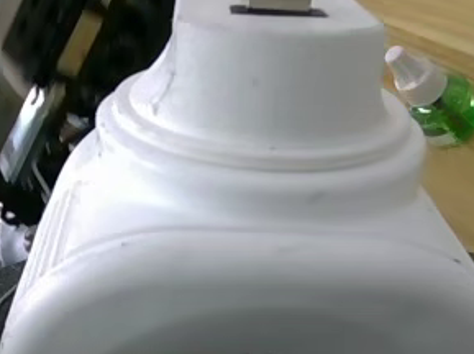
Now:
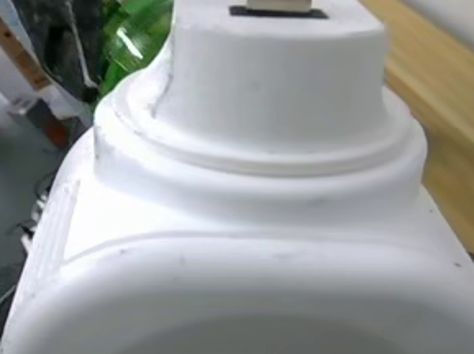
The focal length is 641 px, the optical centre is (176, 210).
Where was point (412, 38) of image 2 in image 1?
[446, 2]
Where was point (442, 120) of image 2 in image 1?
out of view
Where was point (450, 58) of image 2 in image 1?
out of view
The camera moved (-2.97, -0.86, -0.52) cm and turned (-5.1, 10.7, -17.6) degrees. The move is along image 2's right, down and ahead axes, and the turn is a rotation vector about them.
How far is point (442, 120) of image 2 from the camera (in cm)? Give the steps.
In image 1: out of view, so can't triangulate
Estimated depth ≈ 45.6 cm
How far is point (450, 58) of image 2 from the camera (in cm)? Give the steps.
In image 1: out of view, so can't triangulate
Estimated depth ≈ 49.4 cm
